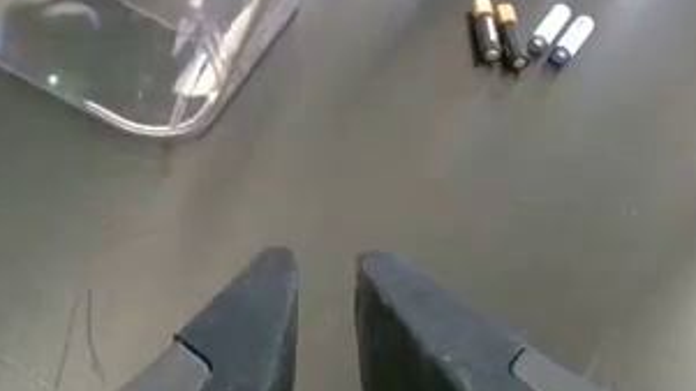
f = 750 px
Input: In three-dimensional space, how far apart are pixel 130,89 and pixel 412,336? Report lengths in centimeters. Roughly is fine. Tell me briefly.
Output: 23 cm
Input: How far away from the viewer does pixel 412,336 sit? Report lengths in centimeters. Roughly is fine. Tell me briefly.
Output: That's 8 cm.
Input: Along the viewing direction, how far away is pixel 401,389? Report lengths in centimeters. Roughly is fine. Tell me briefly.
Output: It's about 8 cm away.
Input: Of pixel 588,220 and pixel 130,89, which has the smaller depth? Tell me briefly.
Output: Closer: pixel 130,89
